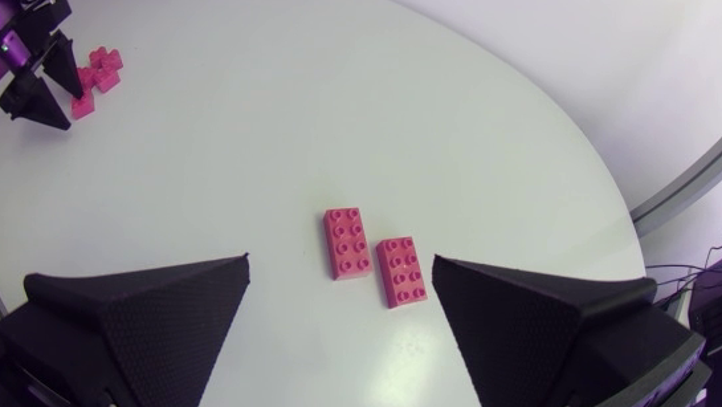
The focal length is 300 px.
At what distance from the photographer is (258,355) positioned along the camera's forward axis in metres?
0.217

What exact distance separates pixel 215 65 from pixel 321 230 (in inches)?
10.86

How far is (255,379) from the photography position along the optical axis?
0.677 feet

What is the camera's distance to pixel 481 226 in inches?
13.47

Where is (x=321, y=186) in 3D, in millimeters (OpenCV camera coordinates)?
(-41, -18, 308)

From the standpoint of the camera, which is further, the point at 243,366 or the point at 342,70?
the point at 342,70

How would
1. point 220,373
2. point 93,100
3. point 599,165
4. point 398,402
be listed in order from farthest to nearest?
1. point 599,165
2. point 93,100
3. point 398,402
4. point 220,373

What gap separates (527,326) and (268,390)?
0.222 m

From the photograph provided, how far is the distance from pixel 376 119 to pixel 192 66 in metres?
0.268

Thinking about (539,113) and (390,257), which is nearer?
(390,257)

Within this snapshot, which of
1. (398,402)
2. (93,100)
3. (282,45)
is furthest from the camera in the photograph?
(282,45)

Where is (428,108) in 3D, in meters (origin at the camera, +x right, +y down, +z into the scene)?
(0.099, -0.137, 0.417)

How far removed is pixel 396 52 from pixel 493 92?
7.78 inches

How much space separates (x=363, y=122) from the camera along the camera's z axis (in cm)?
36.7

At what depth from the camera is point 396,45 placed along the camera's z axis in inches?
19.00

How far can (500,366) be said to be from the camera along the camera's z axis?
70 mm

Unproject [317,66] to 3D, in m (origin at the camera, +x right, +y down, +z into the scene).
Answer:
(-0.061, -0.194, 0.397)

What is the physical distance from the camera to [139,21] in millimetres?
361

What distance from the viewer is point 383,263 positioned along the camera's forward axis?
27.5 centimetres

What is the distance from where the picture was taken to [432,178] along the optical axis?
0.354 metres

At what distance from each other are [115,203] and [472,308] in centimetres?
31.8

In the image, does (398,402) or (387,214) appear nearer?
(398,402)

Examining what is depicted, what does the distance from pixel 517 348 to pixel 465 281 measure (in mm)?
33
